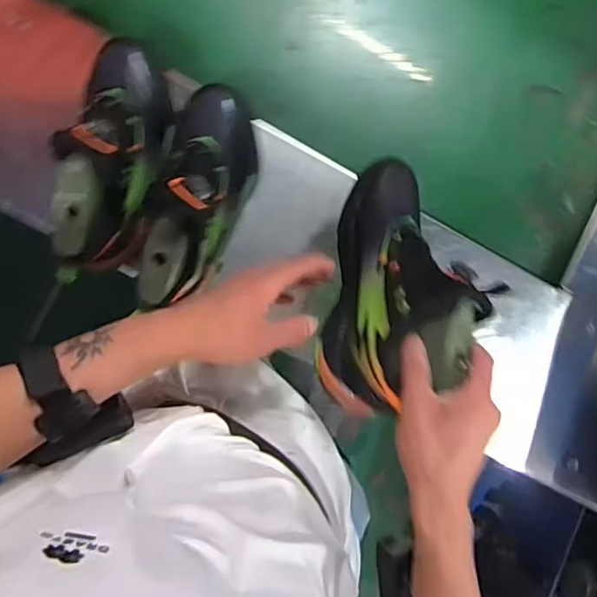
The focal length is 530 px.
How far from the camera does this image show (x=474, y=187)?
72.1 centimetres

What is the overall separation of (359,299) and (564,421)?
44.9 centimetres

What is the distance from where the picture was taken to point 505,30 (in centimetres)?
68.3

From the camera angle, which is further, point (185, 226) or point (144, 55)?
point (144, 55)

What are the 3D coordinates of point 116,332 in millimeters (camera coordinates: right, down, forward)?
(-131, 22, 409)

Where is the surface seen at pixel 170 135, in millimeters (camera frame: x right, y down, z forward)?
(-142, -184, 590)

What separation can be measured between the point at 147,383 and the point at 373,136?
452 mm

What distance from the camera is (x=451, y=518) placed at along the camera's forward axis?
39.9 centimetres

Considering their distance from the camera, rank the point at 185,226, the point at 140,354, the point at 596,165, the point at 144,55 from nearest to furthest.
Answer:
the point at 140,354 → the point at 185,226 → the point at 144,55 → the point at 596,165

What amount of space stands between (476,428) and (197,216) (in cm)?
31.0

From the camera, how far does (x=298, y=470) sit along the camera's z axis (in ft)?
1.67

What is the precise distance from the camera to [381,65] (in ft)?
2.28

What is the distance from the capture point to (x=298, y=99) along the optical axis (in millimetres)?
704

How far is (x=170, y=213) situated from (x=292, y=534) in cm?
28.5

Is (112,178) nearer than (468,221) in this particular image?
Yes

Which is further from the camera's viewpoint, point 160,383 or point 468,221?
point 468,221

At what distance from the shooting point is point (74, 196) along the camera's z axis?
0.49m

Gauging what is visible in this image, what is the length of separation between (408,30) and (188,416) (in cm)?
57.7

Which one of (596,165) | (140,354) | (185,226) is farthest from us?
(596,165)

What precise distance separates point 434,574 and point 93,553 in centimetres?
25.1

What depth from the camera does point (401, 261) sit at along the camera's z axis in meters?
0.48

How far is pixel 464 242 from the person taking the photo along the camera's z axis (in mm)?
650

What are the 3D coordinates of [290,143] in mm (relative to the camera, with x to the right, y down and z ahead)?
(-9, -185, 613)
